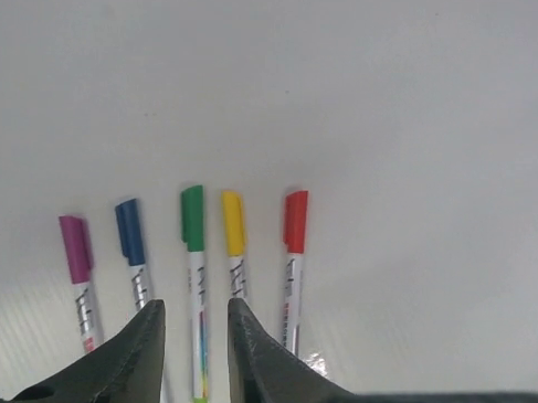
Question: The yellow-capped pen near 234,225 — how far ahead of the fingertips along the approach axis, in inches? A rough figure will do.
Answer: 4 in

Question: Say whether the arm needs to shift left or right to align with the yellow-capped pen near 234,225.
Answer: Right

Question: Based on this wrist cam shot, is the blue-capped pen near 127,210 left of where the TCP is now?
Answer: Yes

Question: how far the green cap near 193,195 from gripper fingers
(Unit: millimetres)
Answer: 135 mm

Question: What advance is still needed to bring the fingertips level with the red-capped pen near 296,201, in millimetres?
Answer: 125 mm

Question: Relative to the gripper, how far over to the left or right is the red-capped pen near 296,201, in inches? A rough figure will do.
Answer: Right: 2 in

